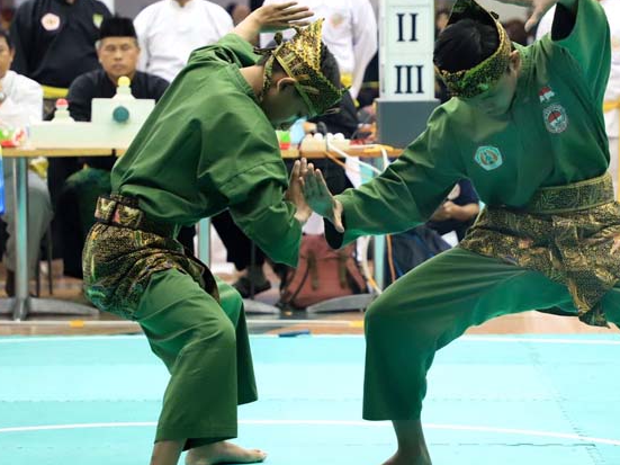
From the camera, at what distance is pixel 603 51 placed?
3.82 m

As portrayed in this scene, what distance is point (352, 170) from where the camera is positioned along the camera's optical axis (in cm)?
686

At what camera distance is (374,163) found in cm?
726

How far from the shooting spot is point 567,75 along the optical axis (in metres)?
3.83

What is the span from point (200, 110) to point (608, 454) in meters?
1.69

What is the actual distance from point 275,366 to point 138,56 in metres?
2.44

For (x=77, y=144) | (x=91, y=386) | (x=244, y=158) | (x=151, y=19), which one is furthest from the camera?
(x=151, y=19)

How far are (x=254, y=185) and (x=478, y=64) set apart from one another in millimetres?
703

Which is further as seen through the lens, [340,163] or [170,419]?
[340,163]

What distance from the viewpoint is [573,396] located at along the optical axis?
5030 mm

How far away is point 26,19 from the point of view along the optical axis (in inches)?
324

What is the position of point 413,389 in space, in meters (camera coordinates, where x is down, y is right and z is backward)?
(0.44, 0.29, -3.95)

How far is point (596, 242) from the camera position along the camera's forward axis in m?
3.84

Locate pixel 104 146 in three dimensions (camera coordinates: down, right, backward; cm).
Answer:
(-40, -97, -665)

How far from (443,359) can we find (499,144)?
2.07 metres

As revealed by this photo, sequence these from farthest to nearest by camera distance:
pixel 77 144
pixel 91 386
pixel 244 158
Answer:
pixel 77 144 → pixel 91 386 → pixel 244 158

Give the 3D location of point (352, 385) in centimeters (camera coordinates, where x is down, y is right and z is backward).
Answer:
(58, 16, -528)

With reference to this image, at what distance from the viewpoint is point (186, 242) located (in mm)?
7091

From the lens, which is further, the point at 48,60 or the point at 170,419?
the point at 48,60

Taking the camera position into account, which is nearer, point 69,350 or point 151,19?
point 69,350

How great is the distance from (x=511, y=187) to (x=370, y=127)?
11.3 ft

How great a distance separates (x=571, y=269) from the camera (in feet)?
12.6

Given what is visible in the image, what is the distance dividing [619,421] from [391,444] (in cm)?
82
